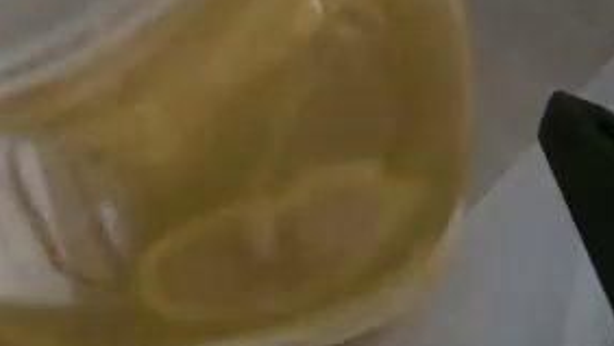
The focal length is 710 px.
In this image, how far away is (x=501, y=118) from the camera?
0.179m

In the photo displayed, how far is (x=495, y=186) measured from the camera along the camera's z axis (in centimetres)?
17.5

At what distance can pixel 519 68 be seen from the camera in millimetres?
183

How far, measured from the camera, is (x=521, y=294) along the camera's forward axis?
0.166m

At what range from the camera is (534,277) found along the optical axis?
0.166 m

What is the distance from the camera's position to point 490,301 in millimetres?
167

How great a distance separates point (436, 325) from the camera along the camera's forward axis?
0.166m

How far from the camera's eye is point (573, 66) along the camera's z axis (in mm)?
180

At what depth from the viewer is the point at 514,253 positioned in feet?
0.556
